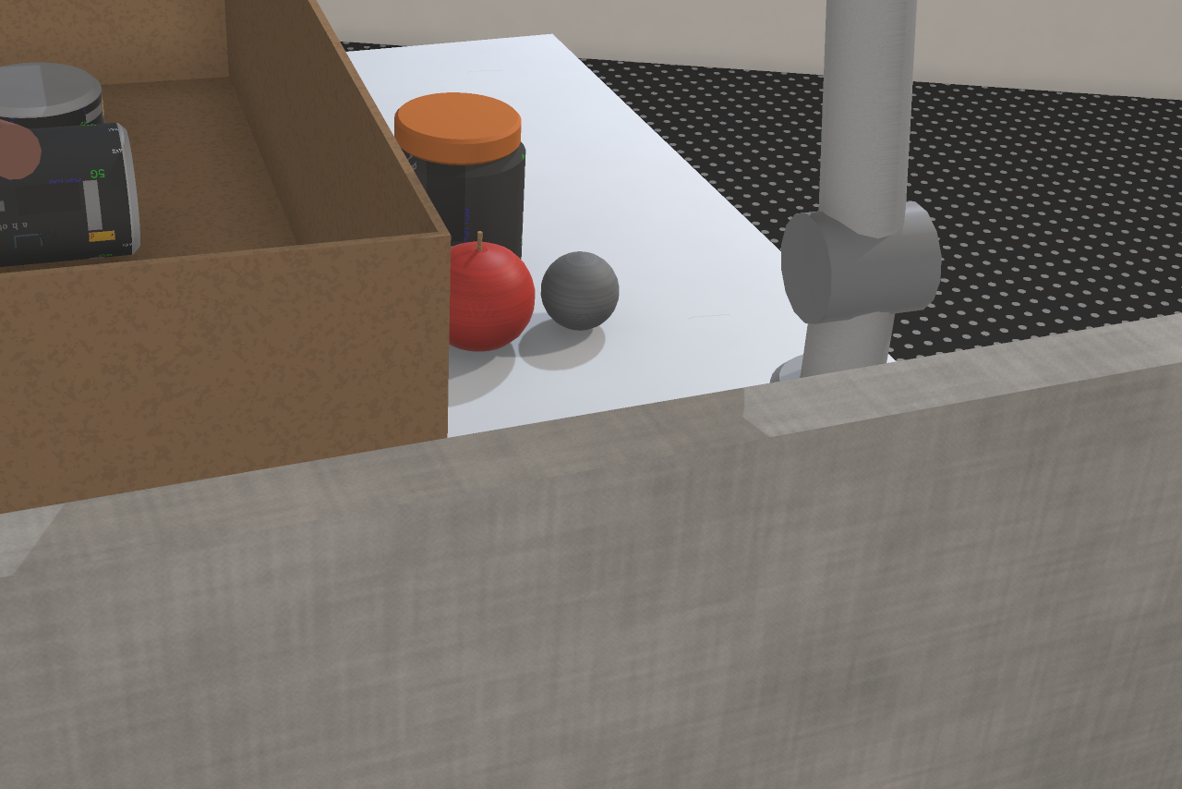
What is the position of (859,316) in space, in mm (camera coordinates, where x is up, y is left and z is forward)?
(36, -125, 809)

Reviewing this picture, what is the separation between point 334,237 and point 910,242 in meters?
0.293

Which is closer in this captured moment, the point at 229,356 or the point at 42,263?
the point at 229,356

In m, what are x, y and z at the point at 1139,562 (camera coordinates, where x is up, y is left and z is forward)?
(-0.043, -0.140, 0.441)

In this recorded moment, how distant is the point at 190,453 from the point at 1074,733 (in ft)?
1.183

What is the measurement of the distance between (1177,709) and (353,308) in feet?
1.103

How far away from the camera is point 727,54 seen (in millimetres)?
3797

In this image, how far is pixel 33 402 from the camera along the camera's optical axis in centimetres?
64.3

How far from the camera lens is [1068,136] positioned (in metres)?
3.595

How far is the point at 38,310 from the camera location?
625 millimetres

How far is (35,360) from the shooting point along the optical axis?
2.083 ft

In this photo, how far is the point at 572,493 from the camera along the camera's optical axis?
1.171ft

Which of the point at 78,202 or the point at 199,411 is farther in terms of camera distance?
the point at 78,202

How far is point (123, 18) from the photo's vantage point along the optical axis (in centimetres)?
118.0

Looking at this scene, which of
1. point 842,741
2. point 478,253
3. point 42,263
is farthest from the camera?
point 42,263

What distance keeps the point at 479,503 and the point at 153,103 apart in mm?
900

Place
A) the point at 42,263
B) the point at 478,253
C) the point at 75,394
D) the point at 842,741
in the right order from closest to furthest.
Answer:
the point at 842,741 → the point at 75,394 → the point at 478,253 → the point at 42,263

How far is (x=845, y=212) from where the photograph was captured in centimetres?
79.0

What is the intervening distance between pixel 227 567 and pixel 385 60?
0.987 meters

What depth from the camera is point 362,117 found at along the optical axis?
780mm

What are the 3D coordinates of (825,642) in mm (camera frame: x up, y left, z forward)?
(-59, -55, 411)

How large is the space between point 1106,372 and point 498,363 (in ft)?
1.775
